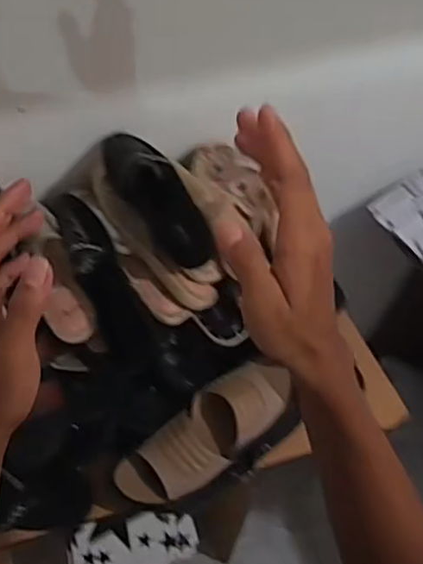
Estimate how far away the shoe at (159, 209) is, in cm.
85.6
